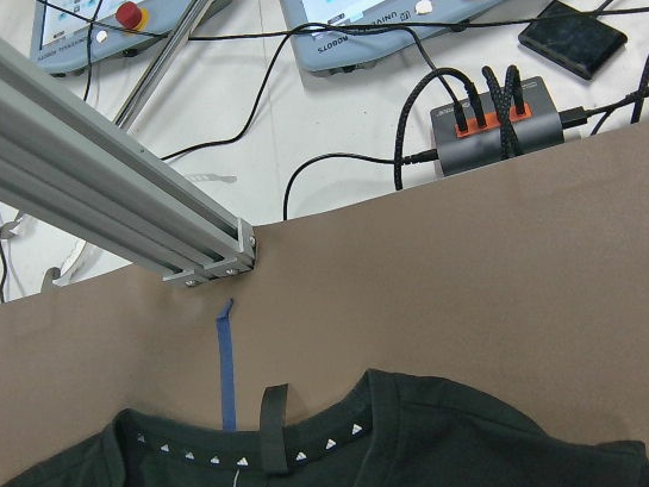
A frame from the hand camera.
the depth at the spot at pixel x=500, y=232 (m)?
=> 0.34 m
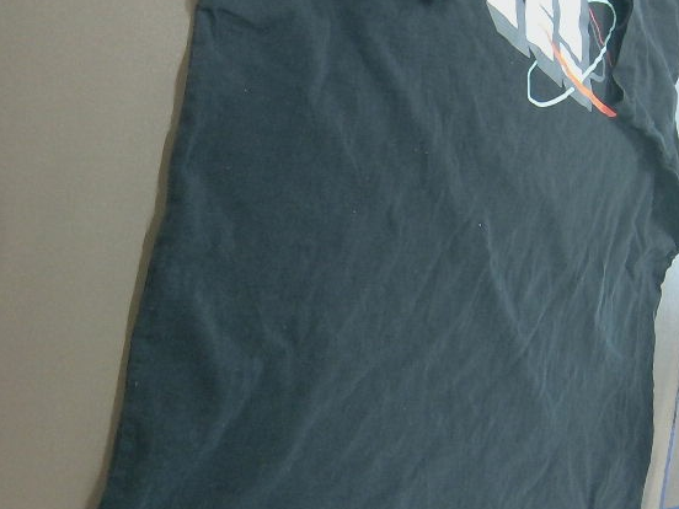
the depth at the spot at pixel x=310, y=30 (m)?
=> 0.30 m
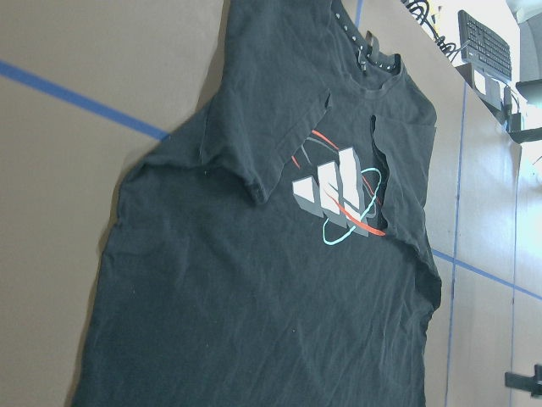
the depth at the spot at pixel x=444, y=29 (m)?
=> 1.05 m
